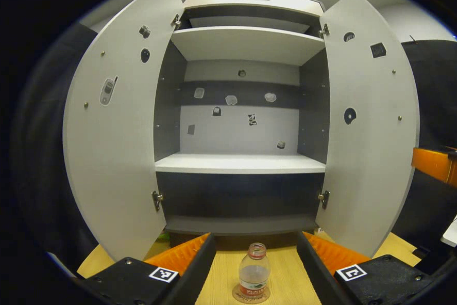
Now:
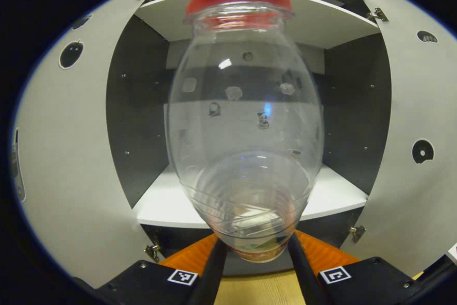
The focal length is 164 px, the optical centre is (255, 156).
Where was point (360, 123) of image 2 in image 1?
[319, 114]
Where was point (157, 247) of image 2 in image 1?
[161, 197]
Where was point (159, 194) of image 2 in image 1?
[172, 160]
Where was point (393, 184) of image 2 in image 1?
[339, 145]
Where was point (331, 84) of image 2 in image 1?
[302, 92]
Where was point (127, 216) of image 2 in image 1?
[149, 164]
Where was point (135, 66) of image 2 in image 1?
[167, 75]
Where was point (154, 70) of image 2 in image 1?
[177, 81]
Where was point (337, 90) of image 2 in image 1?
[305, 95]
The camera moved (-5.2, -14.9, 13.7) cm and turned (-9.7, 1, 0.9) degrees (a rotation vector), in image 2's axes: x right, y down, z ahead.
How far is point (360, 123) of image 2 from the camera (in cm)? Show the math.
Match in image 1: (319, 114)
Lens distortion: too large to triangulate
Depth by eye ≈ 32.4 cm
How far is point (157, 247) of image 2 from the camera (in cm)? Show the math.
Match in image 1: (161, 197)
Lens distortion: too large to triangulate
Depth by eye ≈ 24.0 cm
